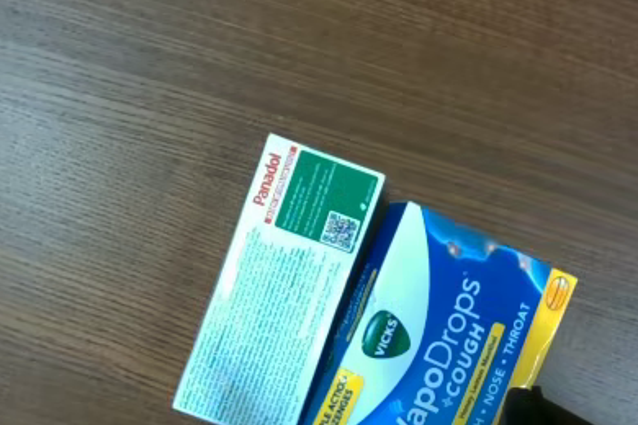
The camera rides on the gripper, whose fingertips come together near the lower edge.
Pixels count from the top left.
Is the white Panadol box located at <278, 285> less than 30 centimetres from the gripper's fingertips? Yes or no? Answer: Yes.
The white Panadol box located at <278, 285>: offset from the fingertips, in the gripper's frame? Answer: Right 1.4 centimetres; down 4.4 centimetres; forward 11.3 centimetres.
